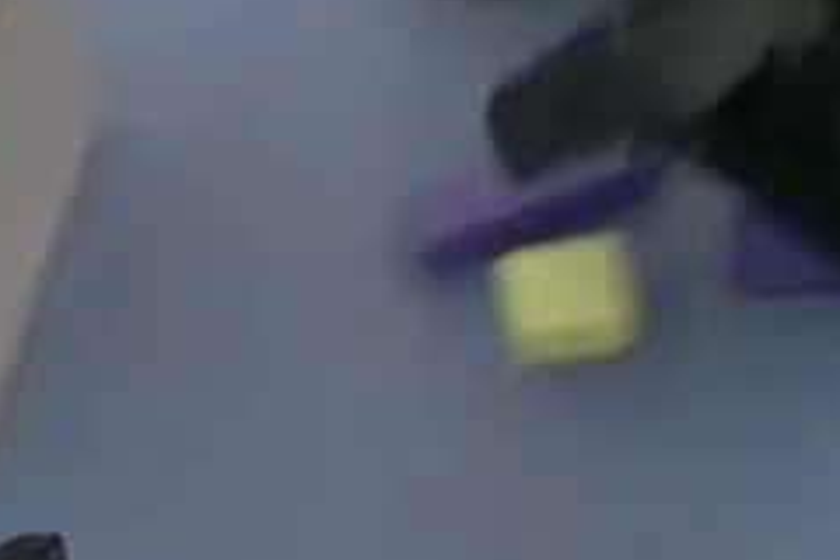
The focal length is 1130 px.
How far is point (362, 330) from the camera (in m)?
0.324
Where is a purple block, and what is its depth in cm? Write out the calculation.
Pixel: (488, 215)
Endpoints: (419, 238), (634, 164)
Size in the image = √((634 - 419)² + (238 - 164)²) = 227 px
True size ≈ 6.4 cm
Distance = focal length × true size / size in the image = 1130 × 6.4 / 227 = 31.9 cm
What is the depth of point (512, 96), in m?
0.230
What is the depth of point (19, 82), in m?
0.338
